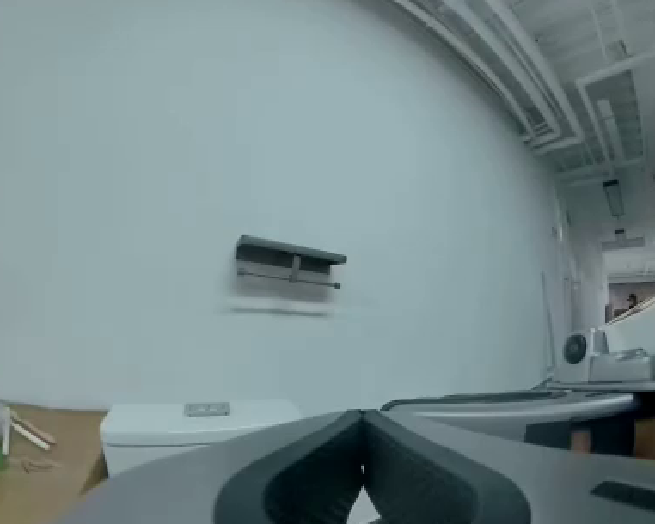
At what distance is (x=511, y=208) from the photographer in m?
1.465

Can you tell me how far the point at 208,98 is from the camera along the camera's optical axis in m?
0.671

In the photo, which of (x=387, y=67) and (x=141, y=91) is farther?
(x=387, y=67)

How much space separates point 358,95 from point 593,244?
3.533 metres

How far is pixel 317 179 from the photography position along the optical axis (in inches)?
31.67

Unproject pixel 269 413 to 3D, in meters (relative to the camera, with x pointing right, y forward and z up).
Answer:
(-0.117, 0.449, -0.287)

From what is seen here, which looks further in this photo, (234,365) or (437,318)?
(437,318)

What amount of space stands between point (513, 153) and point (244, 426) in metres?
2.288

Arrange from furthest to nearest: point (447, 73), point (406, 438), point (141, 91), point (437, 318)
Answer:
1. point (447, 73)
2. point (437, 318)
3. point (141, 91)
4. point (406, 438)

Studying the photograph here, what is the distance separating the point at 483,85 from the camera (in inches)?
61.53

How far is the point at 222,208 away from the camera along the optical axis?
0.663 meters

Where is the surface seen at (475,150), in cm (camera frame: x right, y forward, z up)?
(84.5, 132.1, 67.0)

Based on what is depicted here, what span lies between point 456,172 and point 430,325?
2.556ft

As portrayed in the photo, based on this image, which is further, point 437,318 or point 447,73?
point 447,73

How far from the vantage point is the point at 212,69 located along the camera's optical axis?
0.683 metres

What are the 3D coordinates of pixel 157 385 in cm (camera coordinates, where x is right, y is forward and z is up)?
(-41.2, 53.1, -28.6)

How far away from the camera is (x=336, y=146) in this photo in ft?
2.797

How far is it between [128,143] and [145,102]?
13.4 centimetres

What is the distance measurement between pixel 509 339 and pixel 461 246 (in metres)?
0.720

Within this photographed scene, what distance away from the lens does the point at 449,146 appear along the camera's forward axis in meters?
1.185

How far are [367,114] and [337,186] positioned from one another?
0.368 metres

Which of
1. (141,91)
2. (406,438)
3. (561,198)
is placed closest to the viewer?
(406,438)

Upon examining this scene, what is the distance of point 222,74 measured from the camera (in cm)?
69.7
